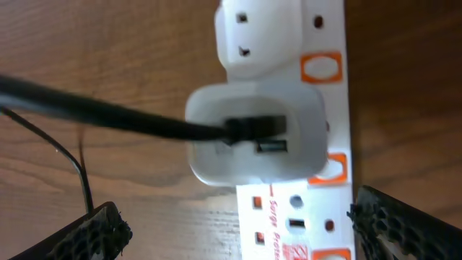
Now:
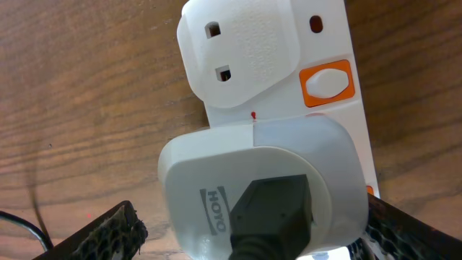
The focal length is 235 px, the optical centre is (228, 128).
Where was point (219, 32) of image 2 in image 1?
[246, 20]
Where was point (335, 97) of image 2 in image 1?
[325, 78]
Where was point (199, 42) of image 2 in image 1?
[230, 26]
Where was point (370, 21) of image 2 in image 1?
[366, 27]
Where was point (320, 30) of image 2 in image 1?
[321, 27]
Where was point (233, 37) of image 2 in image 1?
[256, 25]
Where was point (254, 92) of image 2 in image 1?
[264, 67]
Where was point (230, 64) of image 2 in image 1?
[250, 45]
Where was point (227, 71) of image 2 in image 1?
[248, 50]
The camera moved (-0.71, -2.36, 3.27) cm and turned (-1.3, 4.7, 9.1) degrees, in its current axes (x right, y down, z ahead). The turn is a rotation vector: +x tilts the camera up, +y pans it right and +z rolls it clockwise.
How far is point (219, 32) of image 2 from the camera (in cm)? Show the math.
Match in image 1: (246, 20)
Lens distortion: small
Corrected for the turn = (246, 20) rotated by (1.3, -4.7, -9.1) degrees = (209, 14)
Shift in y = 14 - 32 = -18 px
Pixels from centre = 14 - 128 = -114 px
Depth = (focal length * move down - pixels from centre * move ahead) / shift = (235 * (-2.36) - (-114) * 3.27) / (-18) = (-554.6 - (-372.78)) / (-18) = -181.82 / (-18) = 10.1 cm
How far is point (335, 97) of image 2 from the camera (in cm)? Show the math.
Match in image 1: (325, 78)
Lens distortion: small
Corrected for the turn = (325, 78) rotated by (1.3, -4.7, -9.1) degrees = (294, 61)
Shift in x = 294 - 335 = -41 px
Pixels from centre = 294 - 228 = 66 px
Depth = (focal length * move right - pixels from centre * move ahead) / shift = (235 * (-0.71) - 66 * 3.27) / (-41) = (-166.85 - 215.82) / (-41) = -382.67 / (-41) = 9.3 cm
